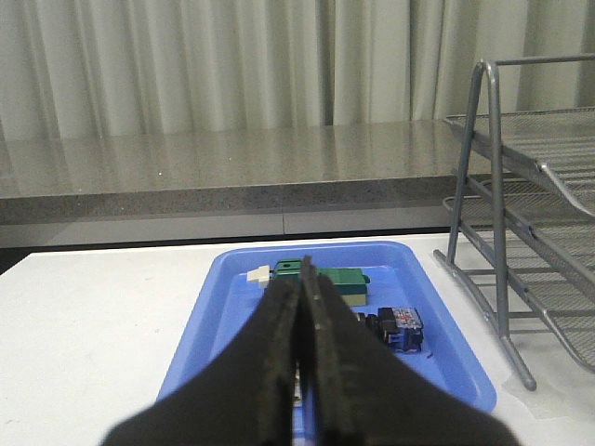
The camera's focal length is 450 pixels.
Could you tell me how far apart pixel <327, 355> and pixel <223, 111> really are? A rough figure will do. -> ~50 in
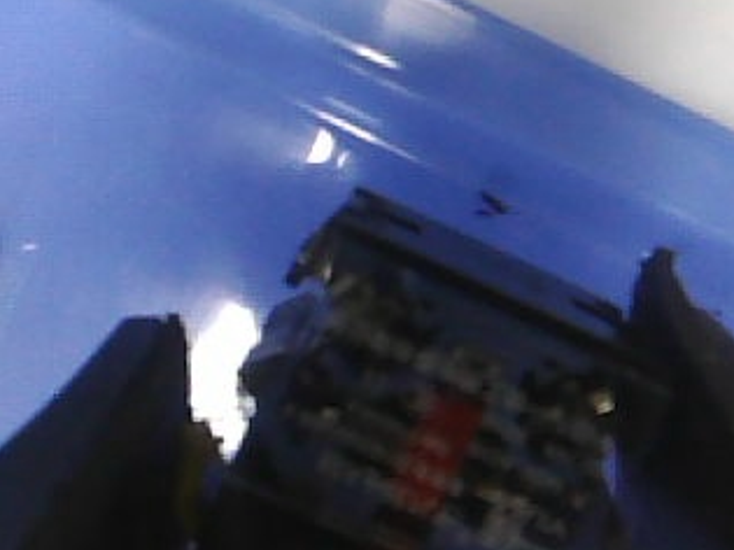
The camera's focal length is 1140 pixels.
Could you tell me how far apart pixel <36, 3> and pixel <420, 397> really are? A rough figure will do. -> ~4 in
